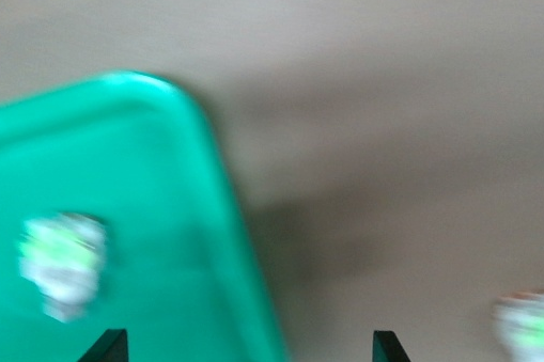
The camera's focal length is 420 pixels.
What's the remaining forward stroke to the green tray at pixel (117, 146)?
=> For the fingertips to be even with the green tray at pixel (117, 146), the arm must advance 101 millimetres.
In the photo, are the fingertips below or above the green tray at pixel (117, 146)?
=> In the photo, the fingertips are below the green tray at pixel (117, 146).
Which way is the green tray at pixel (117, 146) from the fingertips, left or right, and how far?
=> Centering the tool tip on the green tray at pixel (117, 146) calls for a sideways translation of 90 millimetres to the left.
